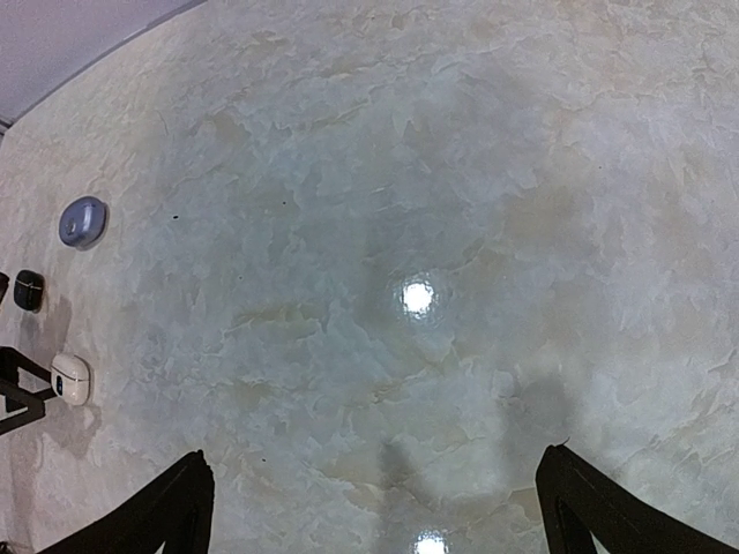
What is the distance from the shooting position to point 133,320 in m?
0.295

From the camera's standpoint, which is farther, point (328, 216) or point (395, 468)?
point (328, 216)

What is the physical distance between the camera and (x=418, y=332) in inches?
9.30

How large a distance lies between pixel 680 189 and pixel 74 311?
533mm

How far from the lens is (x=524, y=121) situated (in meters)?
0.244

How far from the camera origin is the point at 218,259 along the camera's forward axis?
282mm

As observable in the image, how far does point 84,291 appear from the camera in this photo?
31.9cm

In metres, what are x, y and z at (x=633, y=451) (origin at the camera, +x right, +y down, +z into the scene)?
(0.161, 0.108, 0.188)

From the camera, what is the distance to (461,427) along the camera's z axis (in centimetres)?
21.9

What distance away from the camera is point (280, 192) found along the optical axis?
0.915 ft

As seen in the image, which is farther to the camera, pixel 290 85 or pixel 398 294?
pixel 290 85

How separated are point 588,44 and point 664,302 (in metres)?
0.205

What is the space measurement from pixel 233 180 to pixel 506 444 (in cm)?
27.0

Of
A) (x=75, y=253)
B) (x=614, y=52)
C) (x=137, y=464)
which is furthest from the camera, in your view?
(x=75, y=253)

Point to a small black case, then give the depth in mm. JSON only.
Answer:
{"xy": [28, 289], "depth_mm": 323}

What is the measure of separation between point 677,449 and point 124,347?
0.426 meters

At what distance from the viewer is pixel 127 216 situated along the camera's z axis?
31.9 centimetres

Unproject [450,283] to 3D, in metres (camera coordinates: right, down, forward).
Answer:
(0.048, 0.005, 0.237)

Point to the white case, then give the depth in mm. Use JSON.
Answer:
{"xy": [71, 376], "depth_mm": 285}
